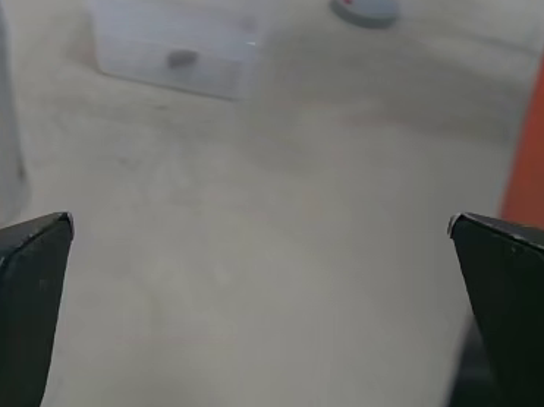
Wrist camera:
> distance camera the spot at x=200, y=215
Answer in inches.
10.5 inches
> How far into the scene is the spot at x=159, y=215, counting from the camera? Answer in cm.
26.1 centimeters
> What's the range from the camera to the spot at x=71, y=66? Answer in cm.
32.5 centimeters
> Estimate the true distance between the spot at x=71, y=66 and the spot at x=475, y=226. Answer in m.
0.282 meters
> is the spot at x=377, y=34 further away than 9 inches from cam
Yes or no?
yes
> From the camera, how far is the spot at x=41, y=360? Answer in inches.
3.2 inches
